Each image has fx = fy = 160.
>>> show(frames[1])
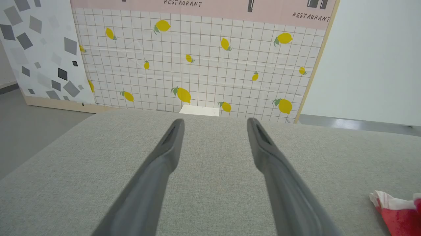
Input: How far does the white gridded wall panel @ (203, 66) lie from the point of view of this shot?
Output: 84.4 cm
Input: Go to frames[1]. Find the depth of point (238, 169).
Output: 26.3 cm
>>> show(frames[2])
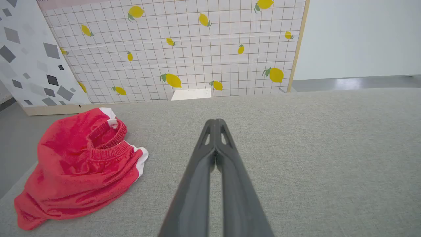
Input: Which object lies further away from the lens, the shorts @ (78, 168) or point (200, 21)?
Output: Point (200, 21)
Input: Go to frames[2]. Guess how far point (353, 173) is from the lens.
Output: 22.2 cm
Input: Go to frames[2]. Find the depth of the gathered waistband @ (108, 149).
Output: 21.9 cm
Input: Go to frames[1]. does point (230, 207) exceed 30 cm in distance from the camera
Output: No
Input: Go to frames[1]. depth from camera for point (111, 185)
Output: 22.4 cm
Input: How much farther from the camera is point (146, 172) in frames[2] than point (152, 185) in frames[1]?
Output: 18.5 cm
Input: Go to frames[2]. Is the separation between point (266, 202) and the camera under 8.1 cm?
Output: No
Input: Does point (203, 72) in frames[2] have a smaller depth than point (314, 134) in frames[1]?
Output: No
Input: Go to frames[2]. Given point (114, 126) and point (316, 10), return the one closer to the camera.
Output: Point (114, 126)
